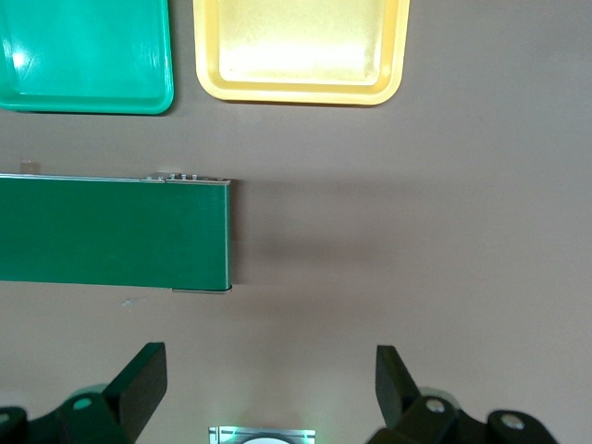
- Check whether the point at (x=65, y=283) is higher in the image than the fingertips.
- Yes.
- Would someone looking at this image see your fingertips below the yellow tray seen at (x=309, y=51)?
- Yes.
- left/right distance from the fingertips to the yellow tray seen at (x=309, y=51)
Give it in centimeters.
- Probably 2.9 cm right.
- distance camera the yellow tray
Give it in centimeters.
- Roughly 47.5 cm.
